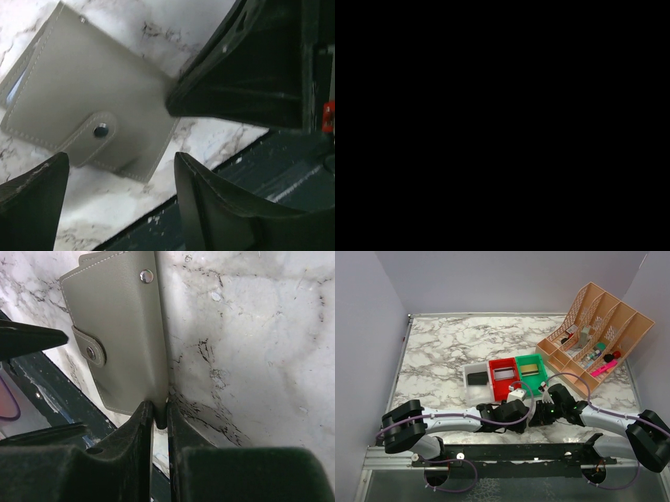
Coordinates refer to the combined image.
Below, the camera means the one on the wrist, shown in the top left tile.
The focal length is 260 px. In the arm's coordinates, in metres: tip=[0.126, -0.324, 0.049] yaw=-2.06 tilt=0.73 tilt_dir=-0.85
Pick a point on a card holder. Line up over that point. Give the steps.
Card holder: pixel (82, 92)
Where the gripper would land: (110, 145)
Offset right in the image ≈ -0.017 m
Offset up in the image ≈ 0.036 m
Image right, in the arm's axes = (cos(yaw), sin(yaw)) = (cos(-2.06), sin(-2.06)) = (-0.470, -0.883)
Image up, in the arm's axes = (-sin(yaw), cos(yaw)) = (0.883, -0.470)
Move = offset right * image right + offset up * image up = -0.017 * (-0.470, -0.883) + 0.036 * (0.883, -0.470) = (0.040, -0.002) m
New position = tip + move = (0.126, -0.324) + (0.040, -0.002) = (0.166, -0.326) m
Length of the move = sqrt(0.040^2 + (-0.002)^2) = 0.040 m
Lined up before the move (within 0.02 m)? 0.040 >= 0.02, so no
